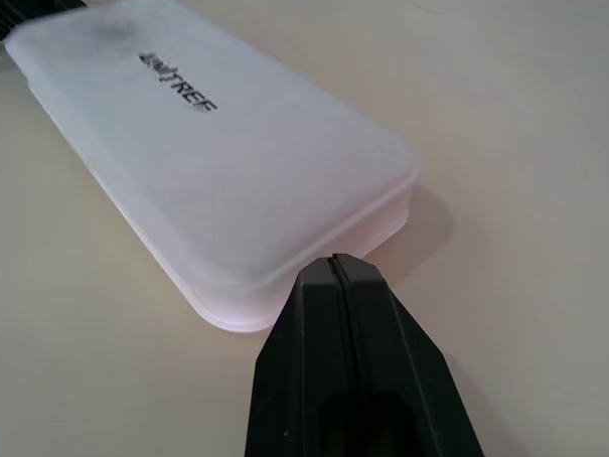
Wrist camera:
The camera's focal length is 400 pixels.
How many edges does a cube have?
Twelve edges.
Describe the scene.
A white, rounded rectangular box with dark lettering on top lies on a plain, pale surface. The tips of a black gripper point up from the bottom of the view, close to the near end of the box. Something dark is partly visible in the top left corner.
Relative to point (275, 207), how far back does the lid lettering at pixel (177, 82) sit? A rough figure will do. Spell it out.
Four centimetres.
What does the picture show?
A black gripper is in front of a white, rounded box with dark lettering on a pale surface.
